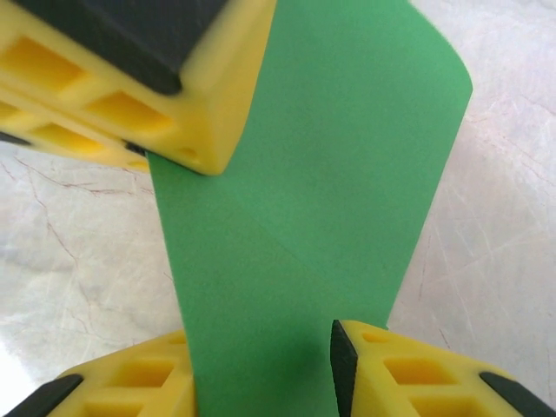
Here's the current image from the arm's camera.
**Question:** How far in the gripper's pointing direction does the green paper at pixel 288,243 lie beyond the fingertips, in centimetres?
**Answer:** 2.1

